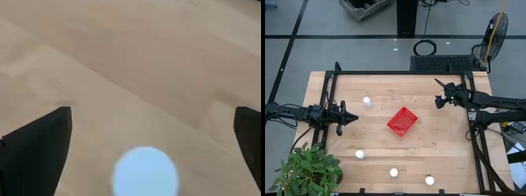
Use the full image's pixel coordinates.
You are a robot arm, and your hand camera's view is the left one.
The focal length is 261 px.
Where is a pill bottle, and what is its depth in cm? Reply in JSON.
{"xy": [146, 180], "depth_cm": 20.3}
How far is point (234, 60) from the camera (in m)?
0.24
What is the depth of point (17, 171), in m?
0.07
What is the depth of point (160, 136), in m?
0.22
